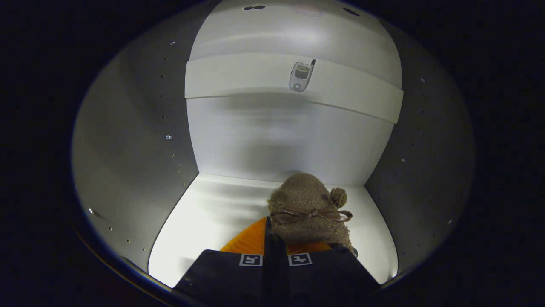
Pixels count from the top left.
[request] Who's farther from the camera here, the white shoe cabinet near (238, 140) or the flip phone near (301, 76)?
[reply] Comparing the flip phone near (301, 76) and the white shoe cabinet near (238, 140), the more distant object is the white shoe cabinet.
[request] At what distance from the camera does pixel (325, 110) appear?
[reply] The distance from the camera to pixel (325, 110) comes out to 165 millimetres.
[request] How far back from the lens is the orange sole near (249, 241)?
[reply] The depth of the orange sole near (249, 241) is 86 millimetres.
[request] What's the distance to the white cross rail near (238, 76) from the camera position?
[reply] In camera coordinates, the white cross rail near (238, 76) has a depth of 142 millimetres.
[request] What depth does the camera see pixel (209, 135) at?
[reply] Measured from the camera, pixel (209, 135) is 193 millimetres away.
[request] Is pixel (185, 193) located more distant from the camera compared to pixel (173, 132)?
[reply] Yes
[request] At what distance from the camera does pixel (184, 211) appear?
[reply] Pixel (184, 211) appears at a camera distance of 157 millimetres.
